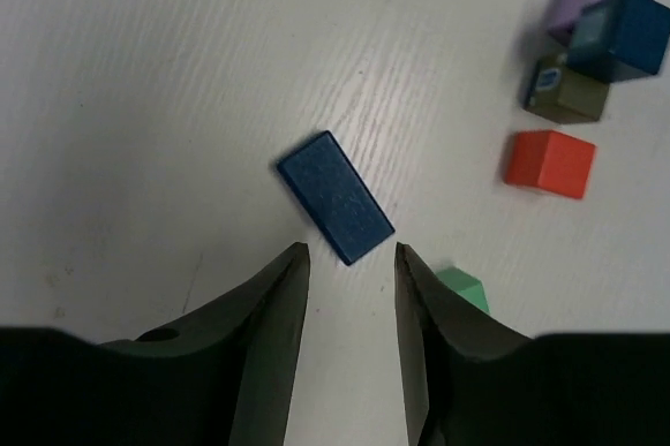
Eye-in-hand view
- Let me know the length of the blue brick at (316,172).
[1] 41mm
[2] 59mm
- 2
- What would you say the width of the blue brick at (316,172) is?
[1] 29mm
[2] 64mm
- 1
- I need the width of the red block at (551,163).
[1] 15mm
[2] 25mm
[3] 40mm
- 3
